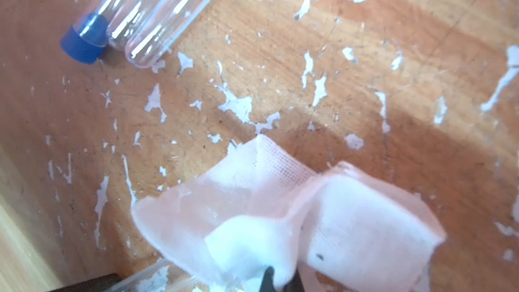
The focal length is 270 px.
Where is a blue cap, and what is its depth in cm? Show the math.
Position in the image: (83, 43)
Endpoints: (72, 57), (104, 17)
Apparent span = sqrt((104 - 72)^2 + (57 - 17)^2) = 51 px
Physical span: about 2.3 cm
Depth = focal length * physical span / apparent span = 270 * 2.3 / 51 = 12.2 cm
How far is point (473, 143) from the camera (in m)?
0.087
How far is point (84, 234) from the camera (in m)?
0.151
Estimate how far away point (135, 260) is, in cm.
13.9
